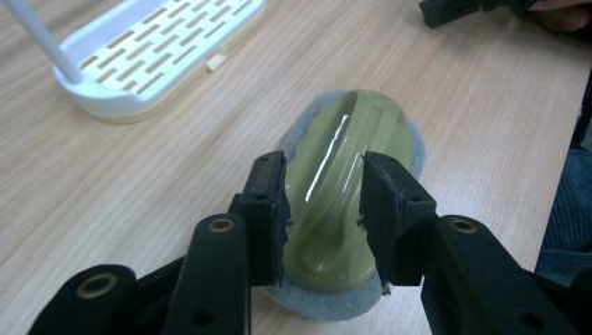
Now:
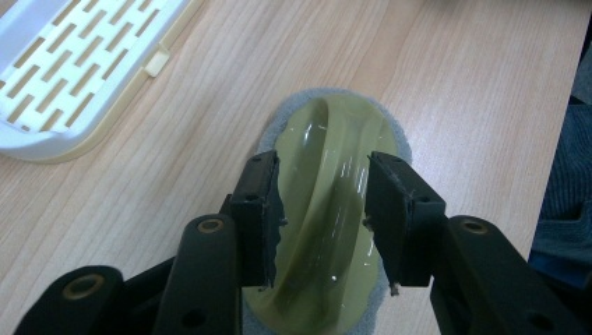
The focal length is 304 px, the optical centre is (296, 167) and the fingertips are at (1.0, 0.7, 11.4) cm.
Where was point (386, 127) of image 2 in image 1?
[403, 120]
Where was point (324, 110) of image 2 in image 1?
[353, 99]
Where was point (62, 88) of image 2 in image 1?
[140, 66]
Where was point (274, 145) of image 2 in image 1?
[307, 125]
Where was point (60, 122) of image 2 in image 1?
[133, 89]
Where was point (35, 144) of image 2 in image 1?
[112, 98]
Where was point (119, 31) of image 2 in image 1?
[192, 33]
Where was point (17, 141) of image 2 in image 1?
[99, 94]
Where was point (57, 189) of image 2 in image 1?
[116, 144]
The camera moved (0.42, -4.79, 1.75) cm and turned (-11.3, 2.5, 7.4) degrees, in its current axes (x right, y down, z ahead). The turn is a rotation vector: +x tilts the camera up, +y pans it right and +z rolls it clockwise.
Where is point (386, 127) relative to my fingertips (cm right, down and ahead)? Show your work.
Match in image 1: (403, 120)
Lens distortion: small
Corrected for the turn = (403, 120) rotated by (11.3, -2.5, -7.4) degrees = (383, 44)
Shift in y = 44 − 127 = -83 px
Pixels from centre = 44 − 167 = -123 px
Depth = (focal length × move down − pixels from centre × move ahead) ÷ shift = (304 × (-4.79) − (-123) × 1.75) ÷ (-83) = (-1456.16 − (-215.25)) ÷ (-83) = -1240.91 ÷ (-83) = 15.0 cm
Right of the camera = (x − centre x) × depth ÷ focal length = (386 − 296) × 15.0 ÷ 304 = 4.4 cm
Down from the camera = (y − centre y) × depth ÷ focal length = (127 − 167) × 15.0 ÷ 304 = -2.0 cm
From the fingertips = (right, down, depth) − fingertips = (4.4, -2.0, 15.0) − (1.0, 0.7, 11.4) = (3.4, -2.7, 3.6) cm
Would the fingertips close on that exact spot? no
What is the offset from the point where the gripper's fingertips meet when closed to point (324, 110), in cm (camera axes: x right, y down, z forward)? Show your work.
Match in image 1: (353, 99)
Lens distortion: small
Corrected for the turn = (353, 99) rotated by (11.3, -2.5, -7.4) degrees = (329, 27)
Shift in y = 27 − 110 = -83 px
Pixels from centre = 27 − 167 = -140 px
Depth = (focal length × move down − pixels from centre × move ahead) ÷ shift = (304 × (-4.79) − (-140) × 1.75) ÷ (-83) = (-1456.16 − (-245)) ÷ (-83) = -1211.16 ÷ (-83) = 14.6 cm
Right of the camera = (x − centre x) × depth ÷ focal length = (324 − 296) × 14.6 ÷ 304 = 1.3 cm
Down from the camera = (y − centre y) × depth ÷ focal length = (110 − 167) × 14.6 ÷ 304 = -2.7 cm
From the fingertips = (right, down, depth) − fingertips = (1.3, -2.7, 14.6) − (1.0, 0.7, 11.4) = (0.3, -3.4, 3.2) cm
Would the fingertips close on that exact spot? no
